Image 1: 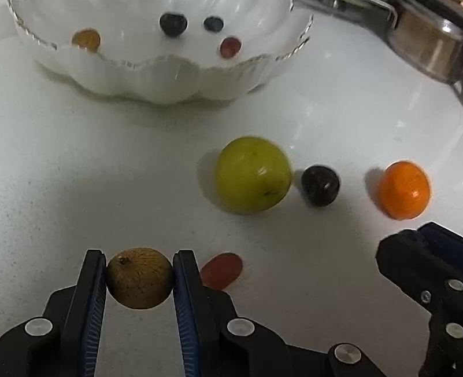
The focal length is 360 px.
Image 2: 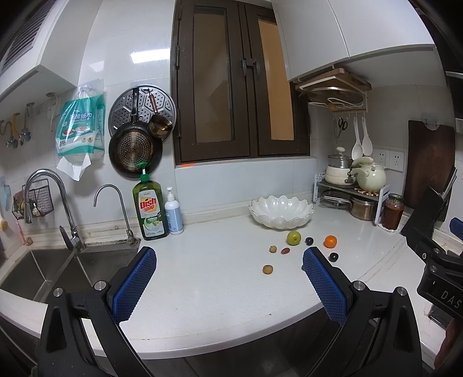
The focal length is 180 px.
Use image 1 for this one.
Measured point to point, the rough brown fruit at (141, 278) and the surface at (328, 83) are 33.1 cm apart.
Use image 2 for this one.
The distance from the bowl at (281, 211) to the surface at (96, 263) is 83.5 cm.
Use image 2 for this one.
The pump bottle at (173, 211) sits 65.2 cm from the camera.
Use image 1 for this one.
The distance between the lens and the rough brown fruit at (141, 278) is 10.7 cm.
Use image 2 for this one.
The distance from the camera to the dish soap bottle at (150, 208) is 60.6 cm.
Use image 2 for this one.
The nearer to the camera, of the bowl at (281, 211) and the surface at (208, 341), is the surface at (208, 341).
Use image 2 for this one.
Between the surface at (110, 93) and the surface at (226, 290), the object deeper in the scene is the surface at (110, 93).
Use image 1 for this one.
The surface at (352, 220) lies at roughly 25.3 cm from the camera.
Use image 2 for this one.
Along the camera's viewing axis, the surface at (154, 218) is 62.2 cm out.
